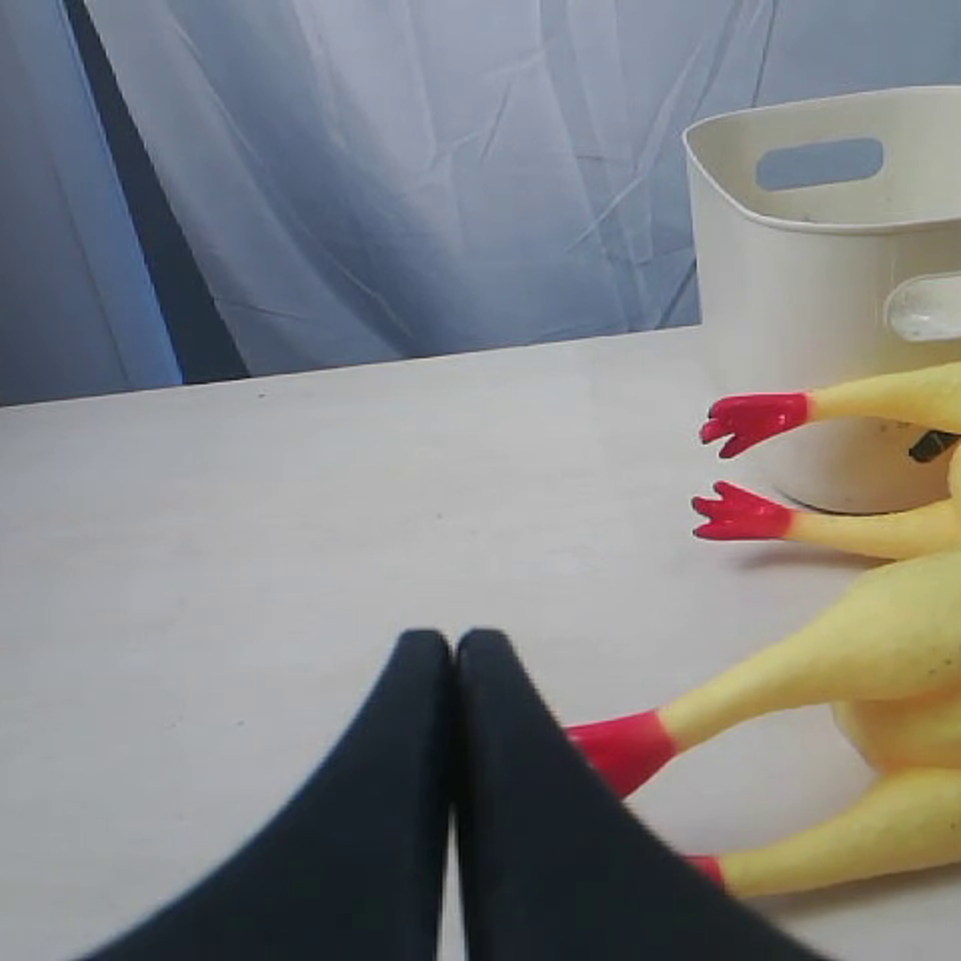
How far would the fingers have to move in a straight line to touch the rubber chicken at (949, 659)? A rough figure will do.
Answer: around 21 centimetres
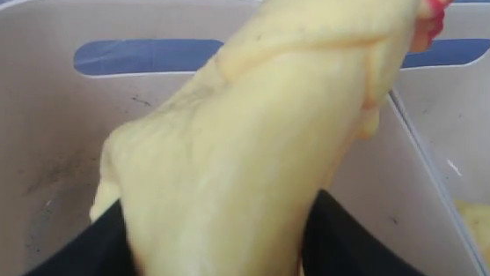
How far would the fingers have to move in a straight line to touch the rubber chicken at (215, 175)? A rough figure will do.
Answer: around 4 centimetres
